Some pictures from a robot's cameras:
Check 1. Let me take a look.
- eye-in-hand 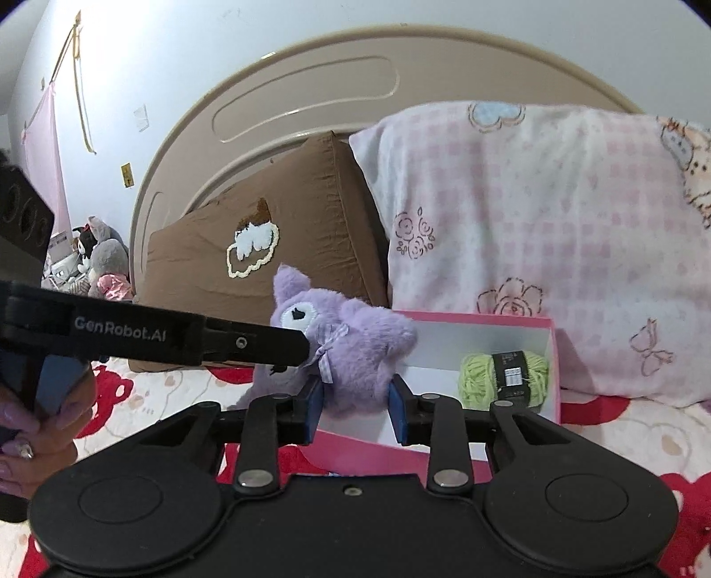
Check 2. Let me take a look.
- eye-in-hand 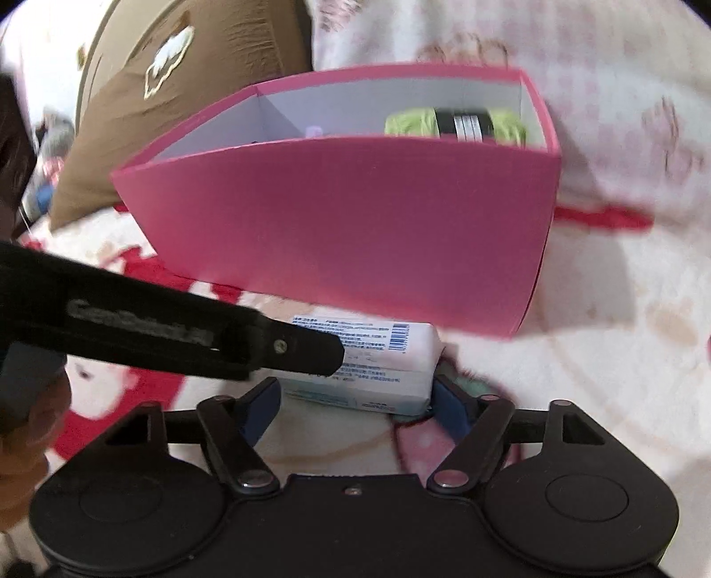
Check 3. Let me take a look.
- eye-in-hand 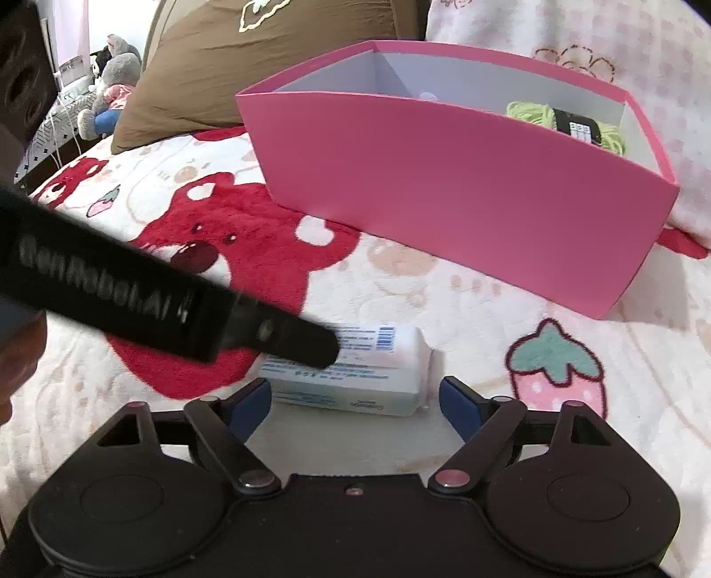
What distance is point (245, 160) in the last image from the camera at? The depth is 35.2 centimetres.
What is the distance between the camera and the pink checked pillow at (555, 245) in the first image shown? Looks like 35.3 centimetres.
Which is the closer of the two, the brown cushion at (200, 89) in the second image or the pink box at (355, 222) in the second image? The pink box is the nearer one.
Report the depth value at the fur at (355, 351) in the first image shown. Roughly 14.3 centimetres from the viewpoint.
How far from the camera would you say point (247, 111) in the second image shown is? Maybe 30.8 centimetres.
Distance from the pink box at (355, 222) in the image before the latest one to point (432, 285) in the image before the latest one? They're about 4.8 centimetres apart.
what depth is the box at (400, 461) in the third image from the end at That's 28.9 centimetres.
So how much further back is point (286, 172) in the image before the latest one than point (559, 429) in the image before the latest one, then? Looks like 7.1 centimetres.
